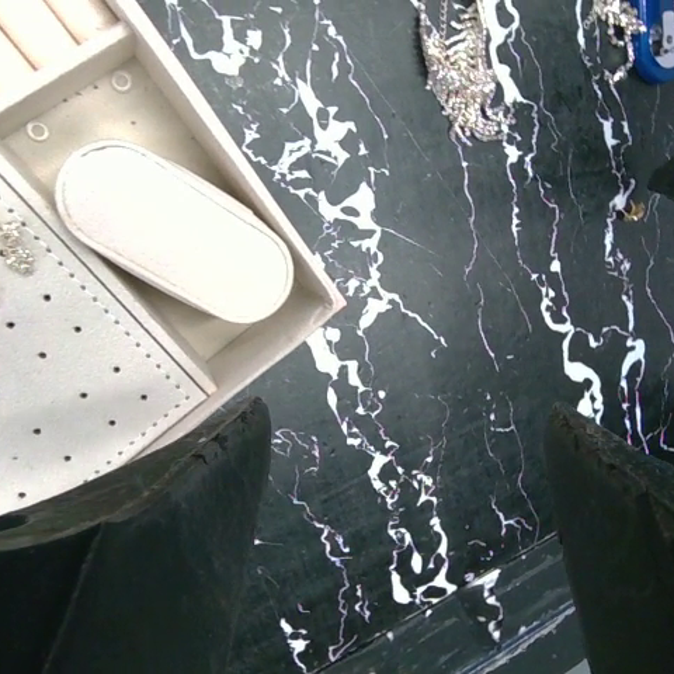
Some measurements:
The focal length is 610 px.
Q1. Is the closest approach of the TCP's axis to the white oval cushion near (174, 232) within 30 millimetres? (Y/N)
A1. N

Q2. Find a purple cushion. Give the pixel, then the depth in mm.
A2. No purple cushion in view, so I can't say.

